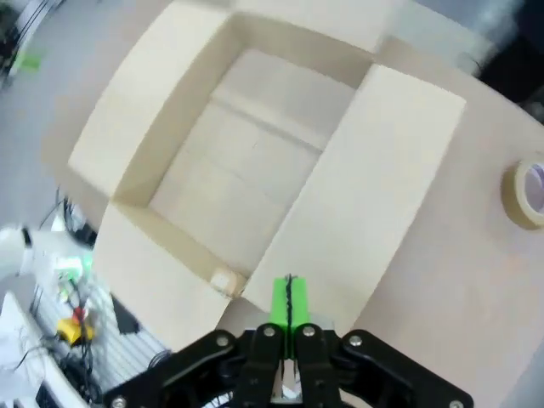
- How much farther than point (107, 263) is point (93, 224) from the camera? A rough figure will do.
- 14 centimeters
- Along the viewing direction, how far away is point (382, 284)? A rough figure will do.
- 41 centimeters
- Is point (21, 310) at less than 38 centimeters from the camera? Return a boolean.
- false
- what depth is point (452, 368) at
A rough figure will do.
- 36 centimeters
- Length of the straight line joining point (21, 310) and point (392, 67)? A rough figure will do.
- 121 centimeters
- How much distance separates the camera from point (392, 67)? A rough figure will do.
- 44 centimeters
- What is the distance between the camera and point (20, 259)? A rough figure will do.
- 52 centimeters
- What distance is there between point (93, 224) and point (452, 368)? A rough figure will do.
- 70 centimeters
